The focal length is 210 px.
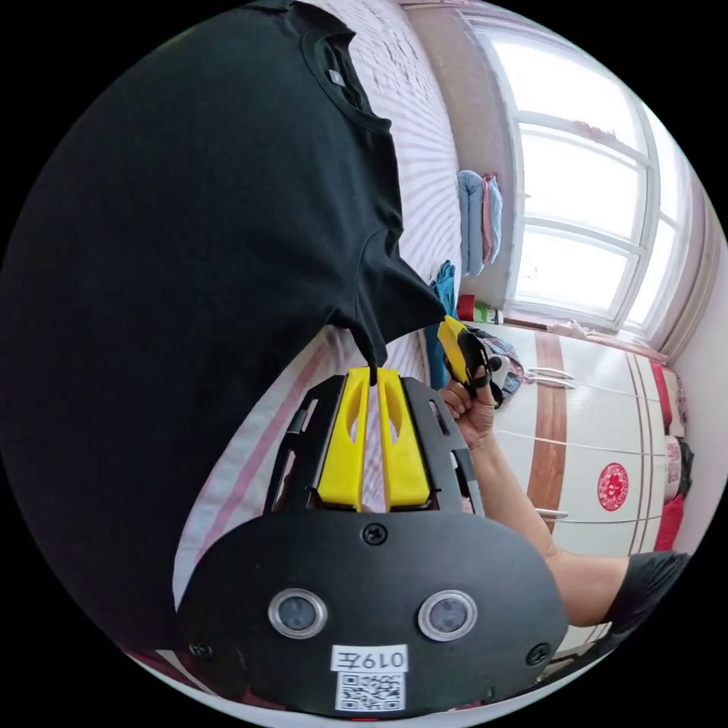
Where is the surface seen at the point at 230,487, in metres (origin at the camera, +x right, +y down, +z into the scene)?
(-0.117, 0.102, 0.143)

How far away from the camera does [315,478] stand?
66 mm

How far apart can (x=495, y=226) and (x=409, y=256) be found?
1.27 m

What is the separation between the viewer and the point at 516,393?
4.996ft

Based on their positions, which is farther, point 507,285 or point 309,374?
point 507,285

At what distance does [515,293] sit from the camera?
2057mm

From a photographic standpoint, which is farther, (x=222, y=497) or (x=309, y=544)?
(x=222, y=497)

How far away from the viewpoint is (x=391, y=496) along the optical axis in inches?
2.40

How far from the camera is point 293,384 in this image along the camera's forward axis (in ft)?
0.60

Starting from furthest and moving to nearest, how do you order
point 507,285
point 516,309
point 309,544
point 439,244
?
point 516,309 > point 507,285 > point 439,244 > point 309,544

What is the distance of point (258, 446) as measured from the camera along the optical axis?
0.547 feet

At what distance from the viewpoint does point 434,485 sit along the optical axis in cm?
6.3

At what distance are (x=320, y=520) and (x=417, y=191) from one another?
0.63m

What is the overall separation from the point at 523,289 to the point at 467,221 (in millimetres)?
1784

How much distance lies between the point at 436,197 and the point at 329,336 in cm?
71.3

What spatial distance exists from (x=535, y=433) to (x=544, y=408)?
0.848 feet

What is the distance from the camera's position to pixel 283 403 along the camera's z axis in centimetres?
18.0

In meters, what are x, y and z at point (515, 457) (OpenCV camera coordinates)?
(1.073, 0.640, 1.245)

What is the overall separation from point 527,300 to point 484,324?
0.99 m

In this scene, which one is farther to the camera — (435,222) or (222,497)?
(435,222)

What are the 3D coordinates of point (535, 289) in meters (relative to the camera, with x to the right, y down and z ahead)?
(2.187, -1.042, 2.150)

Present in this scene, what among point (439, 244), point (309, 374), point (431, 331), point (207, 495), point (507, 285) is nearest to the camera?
point (207, 495)

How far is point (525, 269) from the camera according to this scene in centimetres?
198.8
